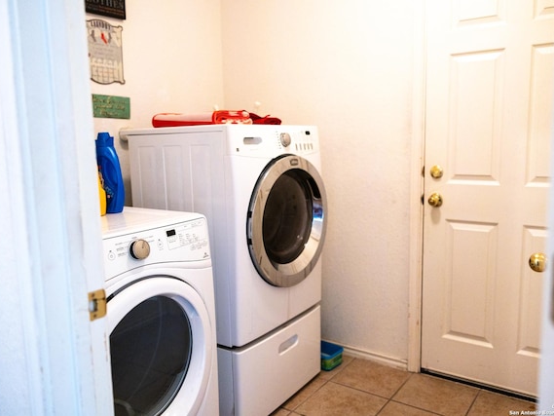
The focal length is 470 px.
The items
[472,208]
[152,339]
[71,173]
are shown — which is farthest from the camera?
[472,208]

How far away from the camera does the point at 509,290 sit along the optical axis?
6.64 ft

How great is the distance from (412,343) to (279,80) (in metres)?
1.53

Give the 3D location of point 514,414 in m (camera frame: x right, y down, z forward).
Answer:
(0.99, 0.86, 1.94)

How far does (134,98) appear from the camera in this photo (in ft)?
7.49

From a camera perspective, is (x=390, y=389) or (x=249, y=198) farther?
(x=390, y=389)

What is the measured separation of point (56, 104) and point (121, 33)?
1.57 metres

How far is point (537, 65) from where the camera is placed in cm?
187

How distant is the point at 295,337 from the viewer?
83.9 inches

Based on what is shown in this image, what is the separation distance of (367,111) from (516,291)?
41.7 inches

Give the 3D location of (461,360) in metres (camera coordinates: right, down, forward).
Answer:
(0.86, 0.72, 2.19)

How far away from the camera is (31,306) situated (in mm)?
847

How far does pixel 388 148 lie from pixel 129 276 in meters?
1.42

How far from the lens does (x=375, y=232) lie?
235 centimetres

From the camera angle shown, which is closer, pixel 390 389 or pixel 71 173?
pixel 71 173

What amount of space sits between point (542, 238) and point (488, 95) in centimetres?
64

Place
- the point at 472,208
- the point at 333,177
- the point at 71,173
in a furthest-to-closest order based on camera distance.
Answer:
the point at 333,177, the point at 472,208, the point at 71,173

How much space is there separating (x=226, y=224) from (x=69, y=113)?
994 millimetres

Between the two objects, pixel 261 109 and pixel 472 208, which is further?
pixel 261 109

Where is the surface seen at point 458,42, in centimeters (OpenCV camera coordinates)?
(78, -71, 202)

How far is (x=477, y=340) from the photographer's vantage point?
7.03 ft

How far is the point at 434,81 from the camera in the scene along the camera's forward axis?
2093mm

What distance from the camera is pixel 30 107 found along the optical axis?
782 mm
